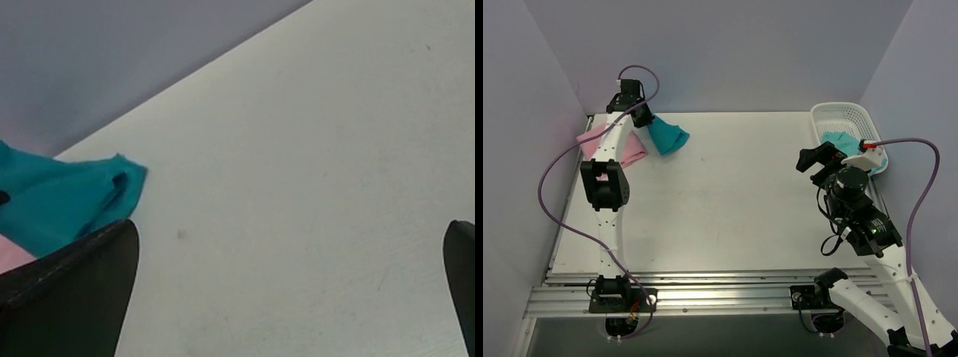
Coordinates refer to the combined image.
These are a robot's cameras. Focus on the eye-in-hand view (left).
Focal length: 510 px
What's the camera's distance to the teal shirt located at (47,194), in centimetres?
Approx. 70.1 centimetres.
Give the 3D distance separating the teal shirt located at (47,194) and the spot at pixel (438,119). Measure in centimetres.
Approx. 50.1 centimetres.
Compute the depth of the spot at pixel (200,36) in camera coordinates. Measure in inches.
Approx. 28.2 inches.
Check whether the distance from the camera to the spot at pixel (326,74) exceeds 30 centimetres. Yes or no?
Yes.
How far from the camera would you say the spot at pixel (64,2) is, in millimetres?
Approx. 650 millimetres.
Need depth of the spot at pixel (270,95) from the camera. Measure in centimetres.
Approx. 65.1 centimetres.
